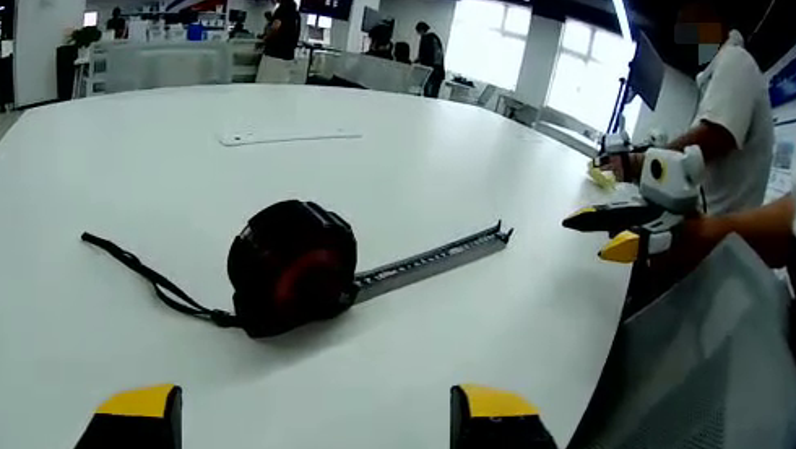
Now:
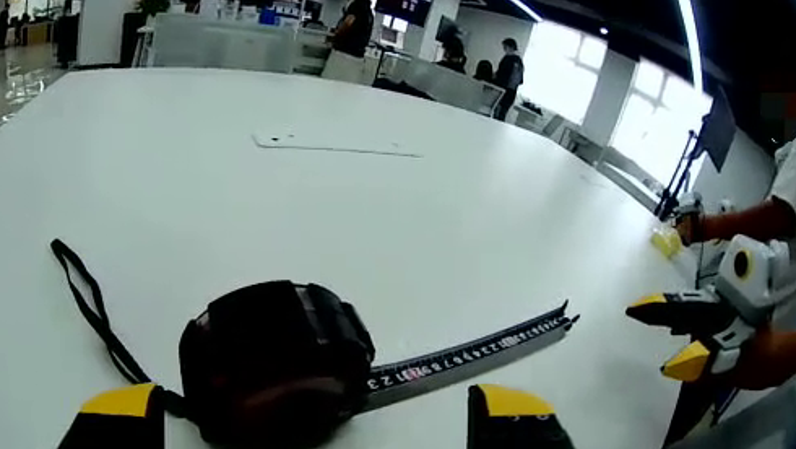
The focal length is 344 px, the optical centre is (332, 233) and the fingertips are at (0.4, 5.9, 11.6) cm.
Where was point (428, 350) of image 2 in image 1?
[394, 260]
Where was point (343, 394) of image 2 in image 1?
[342, 274]
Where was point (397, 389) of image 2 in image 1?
[377, 286]
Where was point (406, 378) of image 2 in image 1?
[382, 278]
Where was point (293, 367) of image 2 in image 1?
[309, 248]
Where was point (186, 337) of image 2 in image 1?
[232, 252]
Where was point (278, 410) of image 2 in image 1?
[301, 286]
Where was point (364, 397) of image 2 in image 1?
[356, 289]
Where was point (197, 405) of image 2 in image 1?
[243, 305]
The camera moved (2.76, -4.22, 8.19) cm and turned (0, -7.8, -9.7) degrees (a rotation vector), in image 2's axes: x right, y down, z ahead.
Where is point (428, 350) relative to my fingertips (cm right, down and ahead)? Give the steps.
In image 1: (394, 260)
Lens distortion: too large to triangulate
Estimated depth ≈ 23.0 cm
Right of the camera ≈ 6.9 cm
Down from the camera ≈ 8.4 cm
From the fingertips = (right, down, depth) − fingertips = (6.9, 8.4, 23.0) − (0.4, 5.9, 11.6) = (6.5, 2.5, 11.4) cm
Between the fingers? no
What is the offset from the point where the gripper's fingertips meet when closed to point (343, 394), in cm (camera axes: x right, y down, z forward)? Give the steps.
In image 1: (342, 274)
Lens distortion: too large to triangulate
Estimated depth ≈ 14.1 cm
Right of the camera ≈ 0.5 cm
Down from the camera ≈ 7.2 cm
From the fingertips = (right, down, depth) − fingertips = (0.5, 7.2, 14.1) − (0.4, 5.9, 11.6) = (0.1, 1.3, 2.5) cm
Between the fingers? no
